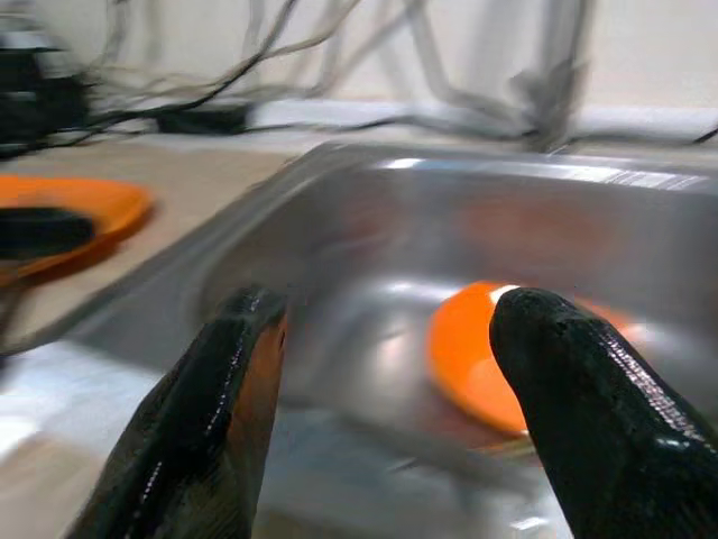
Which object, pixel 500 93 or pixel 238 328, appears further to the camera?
pixel 500 93

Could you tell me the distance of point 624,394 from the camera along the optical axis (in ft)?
0.205

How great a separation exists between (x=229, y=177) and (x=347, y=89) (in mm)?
229

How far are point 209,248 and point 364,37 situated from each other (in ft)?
1.212

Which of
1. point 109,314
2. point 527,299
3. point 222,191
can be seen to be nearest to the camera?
point 527,299

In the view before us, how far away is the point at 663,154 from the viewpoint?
1.546 feet

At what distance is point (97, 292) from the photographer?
0.894ft

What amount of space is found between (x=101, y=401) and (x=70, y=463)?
0.029m

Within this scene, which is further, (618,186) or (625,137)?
(625,137)

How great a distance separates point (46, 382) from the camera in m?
0.198

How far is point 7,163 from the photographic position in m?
0.537

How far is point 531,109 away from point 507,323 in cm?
50.6

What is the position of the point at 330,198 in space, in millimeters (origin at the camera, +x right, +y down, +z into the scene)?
(-30, -68, 475)

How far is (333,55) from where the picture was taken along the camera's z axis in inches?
22.56

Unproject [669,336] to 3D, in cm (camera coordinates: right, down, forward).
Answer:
(31.8, 7.6, 45.5)

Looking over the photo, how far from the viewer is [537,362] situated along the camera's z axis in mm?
83

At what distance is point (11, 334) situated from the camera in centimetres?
23.6

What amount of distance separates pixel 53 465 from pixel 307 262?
1.039 feet

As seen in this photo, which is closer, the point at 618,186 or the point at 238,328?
the point at 238,328

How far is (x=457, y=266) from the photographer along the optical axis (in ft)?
1.751

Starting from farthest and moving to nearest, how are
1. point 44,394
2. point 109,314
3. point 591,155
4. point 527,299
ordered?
point 591,155, point 109,314, point 44,394, point 527,299

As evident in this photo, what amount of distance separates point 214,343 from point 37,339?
0.710 feet

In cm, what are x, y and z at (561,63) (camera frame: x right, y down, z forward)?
(20.3, -19.9, 44.8)
